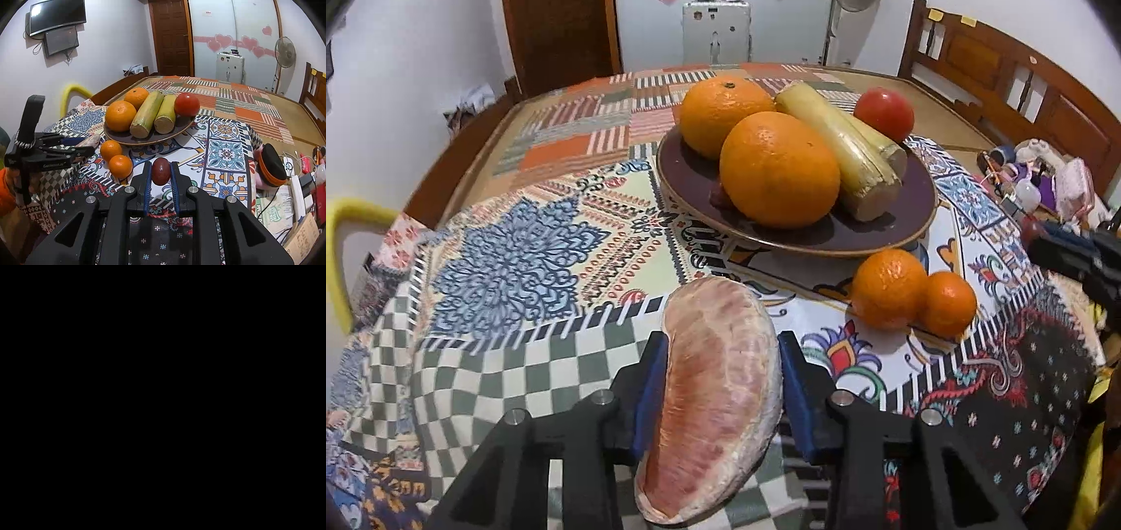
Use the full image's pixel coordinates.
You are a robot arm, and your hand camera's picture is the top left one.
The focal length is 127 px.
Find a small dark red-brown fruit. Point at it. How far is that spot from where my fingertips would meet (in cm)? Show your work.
Where the fingertips would meet: at (160, 169), depth ≈ 12.9 cm
Small dark red-brown fruit: at (160, 171), depth ≈ 10.8 cm
Ahead = object depth − fingertip depth = 10.8 − 12.9 = -2.1 cm
Right of the fingertips ≈ 0.0 cm
Down from the fingertips ≈ -0.5 cm
Total distance = √(ahead² + right² + down²) = √((-2.1)² + 0.0² + (-0.5)²) = 2.2 cm
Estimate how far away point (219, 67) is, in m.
1.34
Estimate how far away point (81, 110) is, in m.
0.67
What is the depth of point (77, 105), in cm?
120.3
